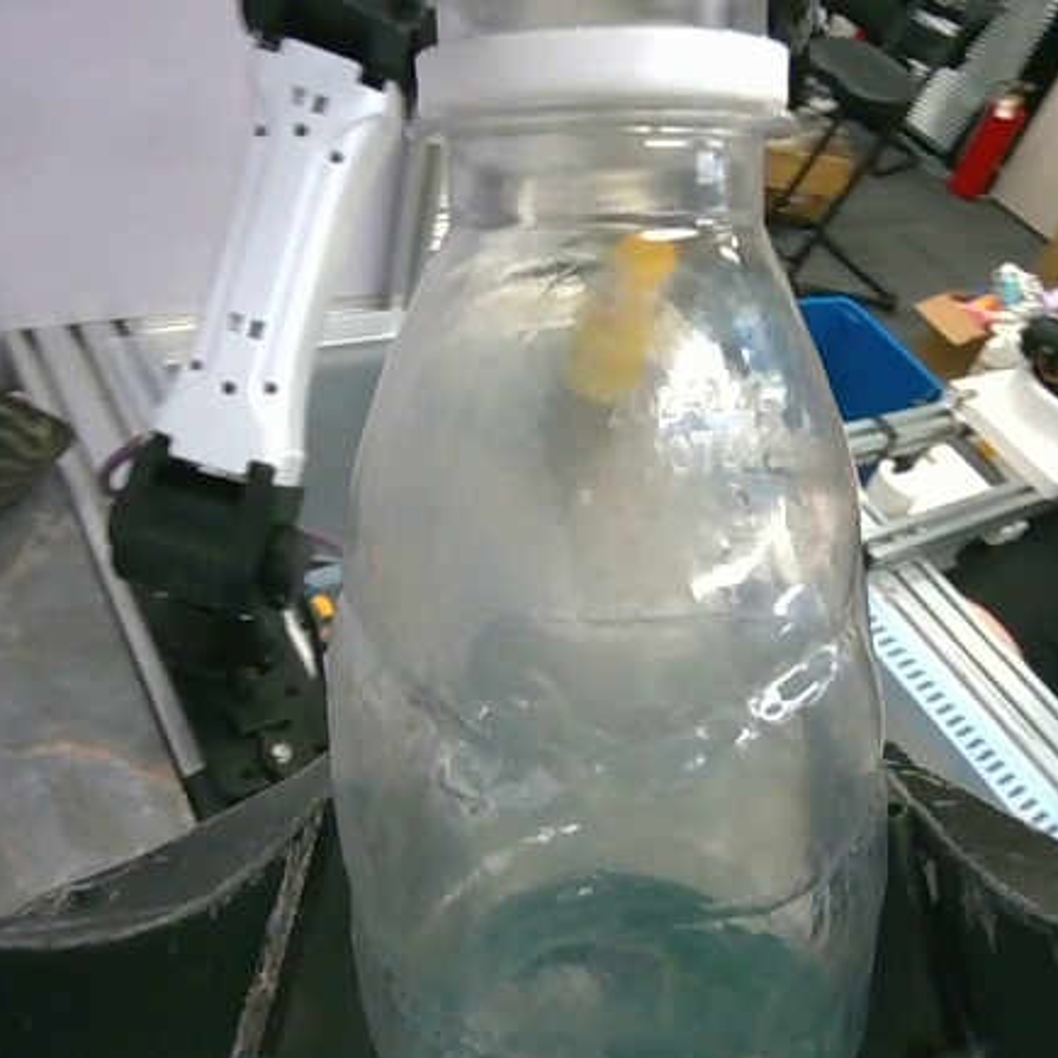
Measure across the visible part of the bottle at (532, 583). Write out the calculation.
True size ≈ 4.8 cm
Edge pixels: (346, 583), (864, 583)
Apparent size = 864 − 346 = 518 px
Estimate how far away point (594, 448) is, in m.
0.077
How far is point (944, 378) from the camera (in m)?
2.491
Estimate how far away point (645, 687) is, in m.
0.076
